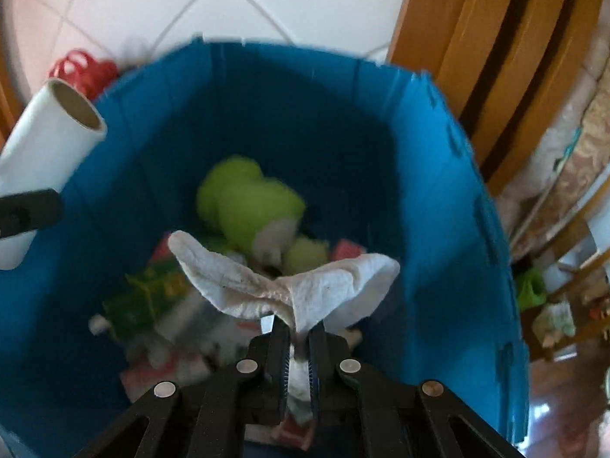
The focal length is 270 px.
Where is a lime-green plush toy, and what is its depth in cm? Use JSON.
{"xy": [236, 169], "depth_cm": 42.3}
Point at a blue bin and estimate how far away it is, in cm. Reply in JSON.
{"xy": [367, 139], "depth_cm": 46.6}
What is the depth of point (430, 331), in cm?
19.4
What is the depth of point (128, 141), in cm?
26.0
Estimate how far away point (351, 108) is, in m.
0.423
